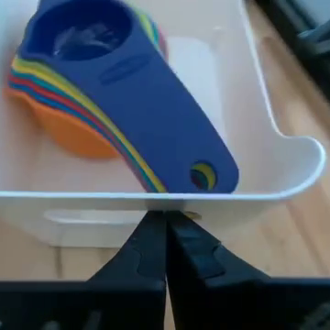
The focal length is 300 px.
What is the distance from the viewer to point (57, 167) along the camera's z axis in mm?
176

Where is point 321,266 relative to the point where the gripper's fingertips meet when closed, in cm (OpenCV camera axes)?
(8.2, 3.4, 5.4)

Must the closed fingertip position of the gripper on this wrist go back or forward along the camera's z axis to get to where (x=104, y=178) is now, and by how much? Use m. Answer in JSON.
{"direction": "forward", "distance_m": 0.065}

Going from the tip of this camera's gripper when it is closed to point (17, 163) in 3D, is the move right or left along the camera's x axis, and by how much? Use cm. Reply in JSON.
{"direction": "left", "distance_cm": 8.1}

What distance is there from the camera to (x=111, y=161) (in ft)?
0.589

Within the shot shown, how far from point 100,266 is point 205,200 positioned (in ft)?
0.302

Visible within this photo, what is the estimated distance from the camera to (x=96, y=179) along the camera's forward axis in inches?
6.85

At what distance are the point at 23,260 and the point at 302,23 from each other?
0.270 metres

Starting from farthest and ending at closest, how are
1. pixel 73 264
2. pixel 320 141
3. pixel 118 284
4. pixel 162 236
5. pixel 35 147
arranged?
pixel 320 141
pixel 35 147
pixel 73 264
pixel 162 236
pixel 118 284

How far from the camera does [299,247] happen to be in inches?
6.63

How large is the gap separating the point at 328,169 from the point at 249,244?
75 millimetres

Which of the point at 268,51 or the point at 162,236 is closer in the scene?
the point at 162,236

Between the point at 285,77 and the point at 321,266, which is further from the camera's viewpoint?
the point at 285,77

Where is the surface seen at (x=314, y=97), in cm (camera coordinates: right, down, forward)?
(11.0, -5.0, 23.0)

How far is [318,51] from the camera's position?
225 millimetres

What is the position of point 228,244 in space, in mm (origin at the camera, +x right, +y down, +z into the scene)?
(35, 44, 167)

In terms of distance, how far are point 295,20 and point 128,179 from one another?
0.197 meters

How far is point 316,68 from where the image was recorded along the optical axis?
0.771 ft

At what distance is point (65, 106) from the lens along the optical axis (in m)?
0.134

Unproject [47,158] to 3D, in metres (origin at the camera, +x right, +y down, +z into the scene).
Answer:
(-0.074, -0.004, 0.178)

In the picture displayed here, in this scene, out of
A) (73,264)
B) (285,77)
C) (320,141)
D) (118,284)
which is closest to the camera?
(118,284)

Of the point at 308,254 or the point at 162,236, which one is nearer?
the point at 162,236

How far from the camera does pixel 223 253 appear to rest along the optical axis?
0.071 m

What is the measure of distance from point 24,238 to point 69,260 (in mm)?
30

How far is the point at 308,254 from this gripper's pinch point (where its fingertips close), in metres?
0.100

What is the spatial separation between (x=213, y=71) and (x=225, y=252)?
0.606ft

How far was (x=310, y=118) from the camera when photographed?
0.719 ft
